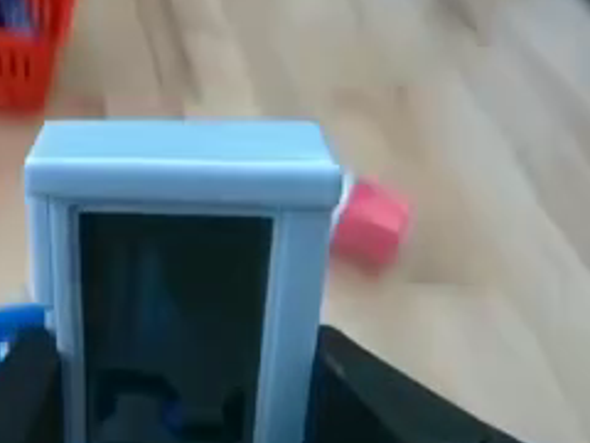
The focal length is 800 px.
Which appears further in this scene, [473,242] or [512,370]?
[473,242]

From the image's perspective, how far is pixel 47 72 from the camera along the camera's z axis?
1.265 feet

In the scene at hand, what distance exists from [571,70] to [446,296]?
0.24m

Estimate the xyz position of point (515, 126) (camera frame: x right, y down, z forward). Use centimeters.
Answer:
(12.1, -5.4, 49.6)

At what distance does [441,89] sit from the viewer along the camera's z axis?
0.51 metres

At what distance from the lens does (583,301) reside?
1.317 ft

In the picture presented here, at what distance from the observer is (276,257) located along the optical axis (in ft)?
0.30

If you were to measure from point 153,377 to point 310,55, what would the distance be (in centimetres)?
43.0

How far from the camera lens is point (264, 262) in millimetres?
93

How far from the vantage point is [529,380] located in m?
0.36

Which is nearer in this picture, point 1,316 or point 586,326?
point 1,316

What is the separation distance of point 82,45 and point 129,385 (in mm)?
404

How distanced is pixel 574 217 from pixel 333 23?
0.648ft

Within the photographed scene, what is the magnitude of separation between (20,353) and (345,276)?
0.29 m

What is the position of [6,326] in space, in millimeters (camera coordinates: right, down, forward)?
(-94, 34, 247)

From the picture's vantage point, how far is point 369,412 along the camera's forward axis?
83 millimetres

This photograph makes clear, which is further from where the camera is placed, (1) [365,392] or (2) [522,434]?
(2) [522,434]

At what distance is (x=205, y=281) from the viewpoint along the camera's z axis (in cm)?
9.3

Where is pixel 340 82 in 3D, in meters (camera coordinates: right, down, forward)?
(0.024, -0.083, 0.493)

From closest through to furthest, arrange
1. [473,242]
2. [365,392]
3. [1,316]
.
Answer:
[365,392]
[1,316]
[473,242]

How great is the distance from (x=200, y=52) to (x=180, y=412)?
0.41m

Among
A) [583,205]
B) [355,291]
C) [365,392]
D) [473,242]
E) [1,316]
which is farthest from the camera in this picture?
[583,205]

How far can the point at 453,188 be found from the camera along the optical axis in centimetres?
44.2
